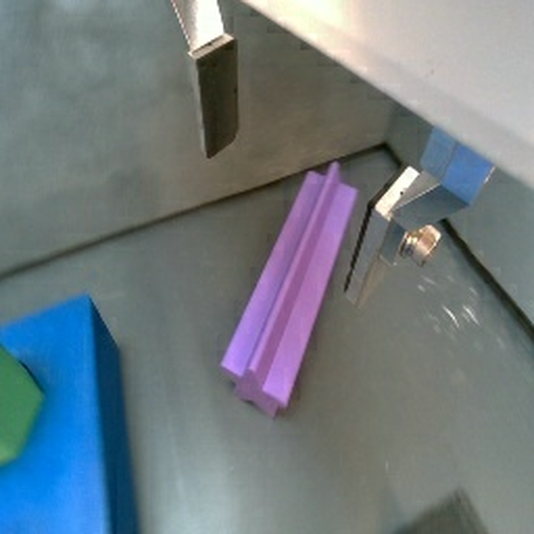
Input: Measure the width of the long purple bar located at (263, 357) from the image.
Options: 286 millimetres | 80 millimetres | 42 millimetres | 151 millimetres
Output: 42 millimetres
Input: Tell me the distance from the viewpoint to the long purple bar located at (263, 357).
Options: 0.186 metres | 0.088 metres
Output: 0.186 metres
